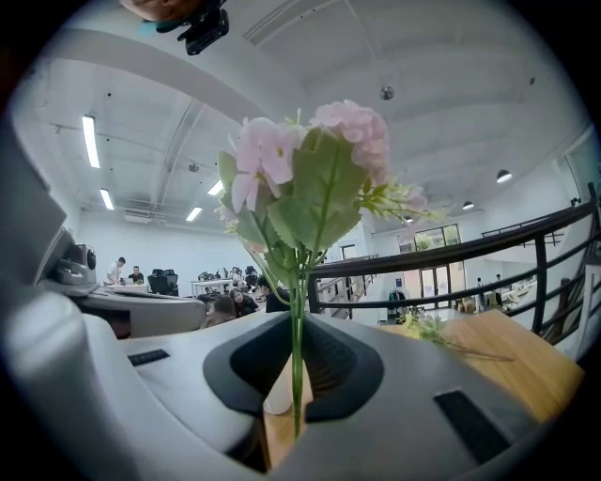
which one is more distant the spot at pixel <272, 110> or the spot at pixel <178, 208>
=> The spot at pixel <178, 208>
Length of the straight line joining the spot at pixel <395, 174> and the spot at pixel <202, 171>?
=> Approximately 5.41 m
Which is further into the scene, the spot at pixel <202, 171> or the spot at pixel <395, 174>?
=> The spot at pixel <395, 174>
Of the spot at pixel <212, 160> and the spot at pixel <403, 172>, which is a longer way from the camera?
=> The spot at pixel <403, 172>
the depth at the spot at pixel <196, 177>?
=> Approximately 2.97 m
